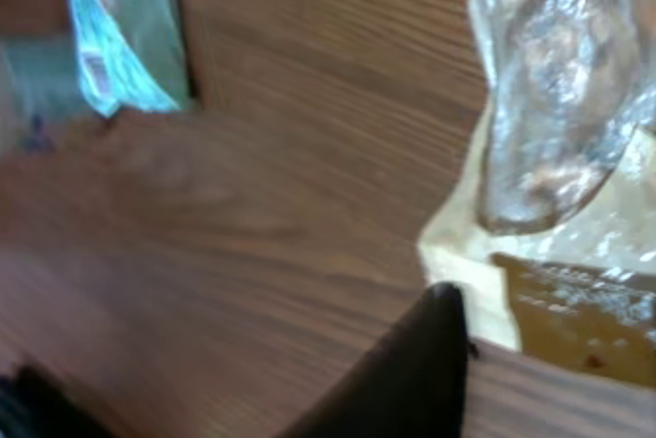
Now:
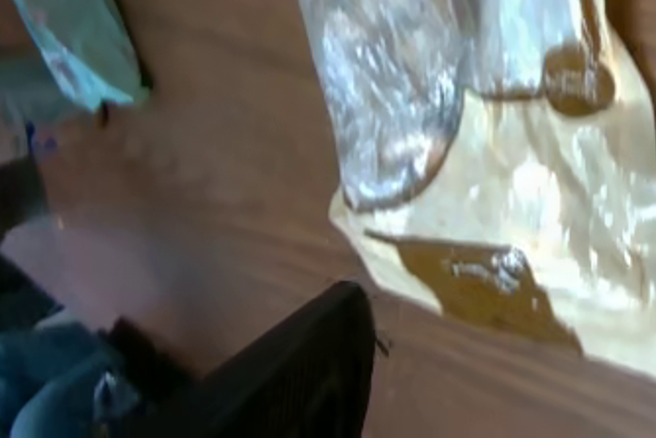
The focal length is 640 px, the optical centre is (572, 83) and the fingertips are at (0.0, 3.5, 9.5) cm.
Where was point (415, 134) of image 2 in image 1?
[577, 163]
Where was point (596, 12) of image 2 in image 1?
out of view
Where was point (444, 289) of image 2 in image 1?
[539, 322]
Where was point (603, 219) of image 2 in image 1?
out of view
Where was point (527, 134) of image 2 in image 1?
out of view
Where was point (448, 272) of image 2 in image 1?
[560, 302]
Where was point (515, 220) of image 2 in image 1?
out of view
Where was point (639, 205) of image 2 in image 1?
out of view
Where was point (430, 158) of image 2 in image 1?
[586, 187]
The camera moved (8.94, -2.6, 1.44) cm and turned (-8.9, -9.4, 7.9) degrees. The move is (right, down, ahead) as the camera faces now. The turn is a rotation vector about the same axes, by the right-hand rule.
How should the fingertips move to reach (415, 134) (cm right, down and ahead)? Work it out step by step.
Same point in image 1: (577, 163)
Lens distortion: small
Corrected for the turn = (577, 163) rotated by (8.9, 9.4, -7.9) degrees = (687, 55)
Shift in x = 687 − 415 = 272 px
Pixels from centre = 687 − 572 = 115 px
Depth = (focal length × move right − pixels from centre × move ahead) ÷ shift = (640 × 8.94 − 115 × 1.44) ÷ 272 = (5721.6 − 165.6) ÷ 272 = 5556 ÷ 272 = 20.4 cm
Right of the camera = (x − centre x) × depth ÷ focal length = (415 − 572) × 20.4 ÷ 640 = -5.0 cm
Down from the camera = (y − centre y) × depth ÷ focal length = (134 − 83) × 20.4 ÷ 640 = 1.6 cm
Offset = (right, down, depth) − fingertips = (-5.0, 1.6, 20.4) − (0.0, 3.5, 9.5) = (-5.0, -1.9, 10.9) cm
Between the fingers? no
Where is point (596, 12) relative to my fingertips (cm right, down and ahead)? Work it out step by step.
Same point in image 1: out of view, so can't triangulate
Depth by eye ≈ 17.1 cm
Right of the camera = (x − centre x) × depth ÷ focal length = (596 − 572) × 17.1 ÷ 640 = 0.6 cm
Down from the camera = (y − centre y) × depth ÷ focal length = (12 − 83) × 17.1 ÷ 640 = -1.9 cm
Offset = (right, down, depth) − fingertips = (0.6, -1.9, 17.1) − (0.0, 3.5, 9.5) = (0.6, -5.4, 7.6) cm
Between the fingers? no
